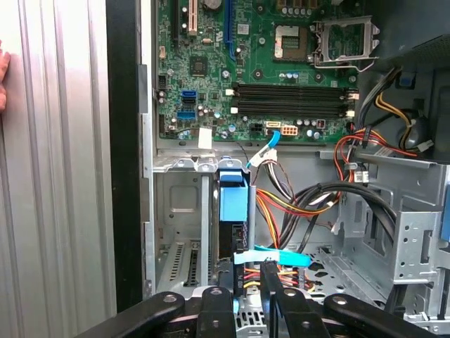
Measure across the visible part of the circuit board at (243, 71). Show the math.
True size ≈ 24.3 cm
Edges: (159, 71), (355, 71)
Apparent size = 355 - 159 = 196 px
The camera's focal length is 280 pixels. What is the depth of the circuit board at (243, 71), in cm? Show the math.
Distance = focal length × true size / apparent size = 280 × 24.3 / 196 = 34.7 cm
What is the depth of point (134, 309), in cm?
9.5
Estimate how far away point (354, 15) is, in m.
0.33
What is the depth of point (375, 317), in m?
0.09
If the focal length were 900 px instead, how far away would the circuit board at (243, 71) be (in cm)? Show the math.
Distance = focal length × true size / apparent size = 900 × 24.3 / 196 = 111.6 cm
